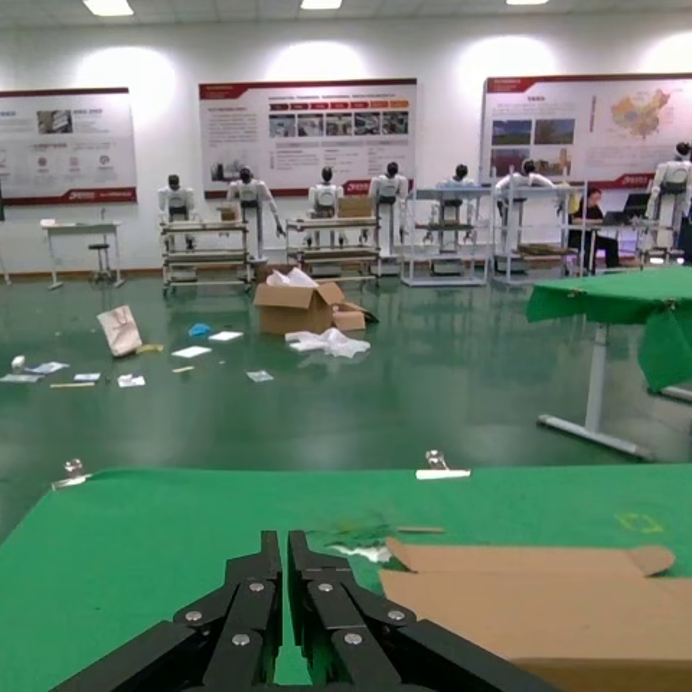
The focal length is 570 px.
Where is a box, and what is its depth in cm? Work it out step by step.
Position in the image: (290, 309)
Edge pixels: (258, 309), (332, 307)
Apparent size = √((332 - 258)² + (309 - 307)²) = 74 px
Real size ≈ 57.5 cm
Distance = focal length × real size / apparent size = 570 × 57.5 / 74 = 442.9 cm
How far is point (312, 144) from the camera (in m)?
6.011
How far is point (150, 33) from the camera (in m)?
5.770
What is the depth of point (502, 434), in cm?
267.8
